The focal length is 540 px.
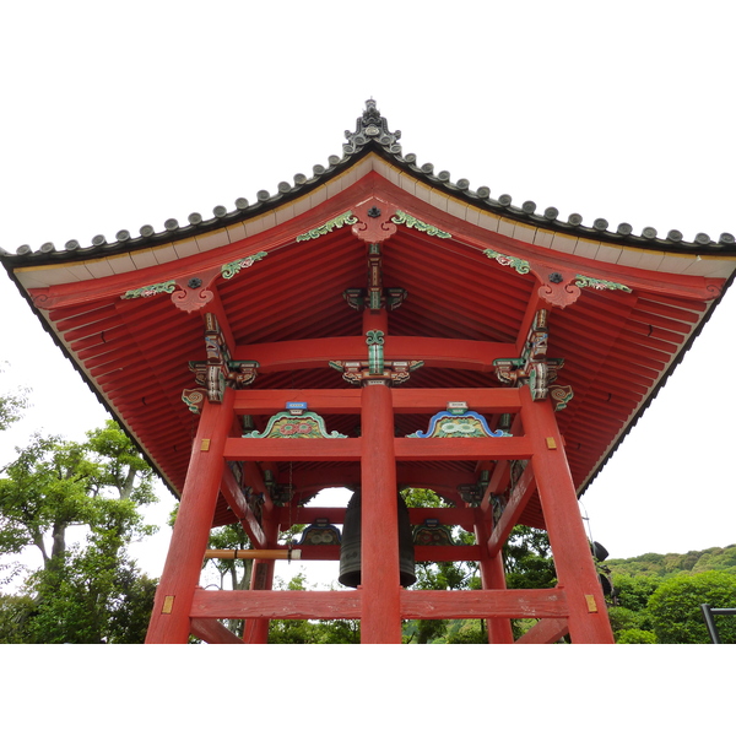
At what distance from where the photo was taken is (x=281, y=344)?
260 inches

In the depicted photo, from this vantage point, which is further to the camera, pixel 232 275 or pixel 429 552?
pixel 429 552

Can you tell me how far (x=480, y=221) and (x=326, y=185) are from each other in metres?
1.72

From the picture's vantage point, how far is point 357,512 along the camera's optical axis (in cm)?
710

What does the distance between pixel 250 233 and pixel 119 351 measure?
2131 mm

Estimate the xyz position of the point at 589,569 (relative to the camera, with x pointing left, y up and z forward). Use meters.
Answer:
(-2.02, -1.84, 4.94)

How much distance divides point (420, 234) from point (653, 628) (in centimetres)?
1564

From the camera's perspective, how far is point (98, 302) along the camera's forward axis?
5699 millimetres

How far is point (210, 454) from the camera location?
18.5 feet

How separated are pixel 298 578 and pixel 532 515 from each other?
15097 mm

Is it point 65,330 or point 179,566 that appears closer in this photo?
point 179,566

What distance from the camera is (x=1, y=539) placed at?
58.6ft

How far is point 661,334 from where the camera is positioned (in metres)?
6.00

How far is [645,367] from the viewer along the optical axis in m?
6.43

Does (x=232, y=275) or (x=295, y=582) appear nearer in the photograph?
(x=232, y=275)

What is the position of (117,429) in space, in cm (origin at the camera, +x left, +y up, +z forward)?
(1094, -270, 2358)

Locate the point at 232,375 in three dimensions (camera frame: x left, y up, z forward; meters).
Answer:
(1.58, -0.09, 6.31)

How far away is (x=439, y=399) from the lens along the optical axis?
6.14 meters

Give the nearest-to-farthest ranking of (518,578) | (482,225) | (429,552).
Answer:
(482,225) < (429,552) < (518,578)

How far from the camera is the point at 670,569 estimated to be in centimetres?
3772

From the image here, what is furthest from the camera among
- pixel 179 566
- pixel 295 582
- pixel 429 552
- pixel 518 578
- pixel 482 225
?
pixel 295 582

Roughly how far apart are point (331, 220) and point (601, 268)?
2.93m

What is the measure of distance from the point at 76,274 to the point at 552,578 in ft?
54.4
